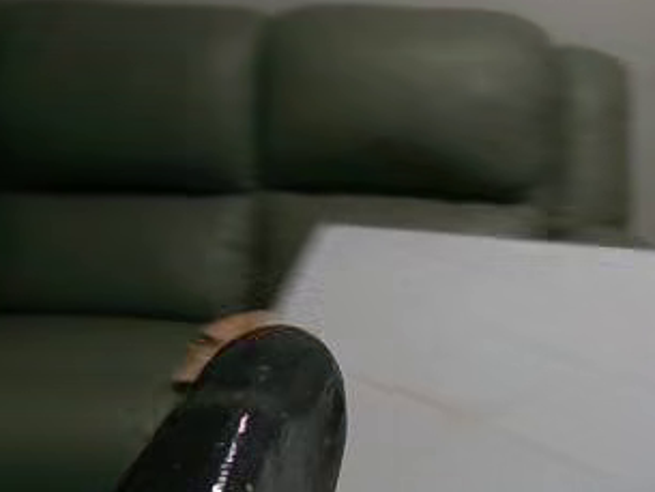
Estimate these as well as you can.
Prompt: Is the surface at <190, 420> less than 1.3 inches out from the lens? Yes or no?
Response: No

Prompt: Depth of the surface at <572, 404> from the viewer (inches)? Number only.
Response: 19.1

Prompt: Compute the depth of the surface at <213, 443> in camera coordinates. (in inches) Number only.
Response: 2.9

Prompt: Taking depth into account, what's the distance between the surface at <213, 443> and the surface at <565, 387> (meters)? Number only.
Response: 0.465

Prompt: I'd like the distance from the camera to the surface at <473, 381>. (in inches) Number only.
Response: 20.3

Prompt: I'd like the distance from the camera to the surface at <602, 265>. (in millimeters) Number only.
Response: 837

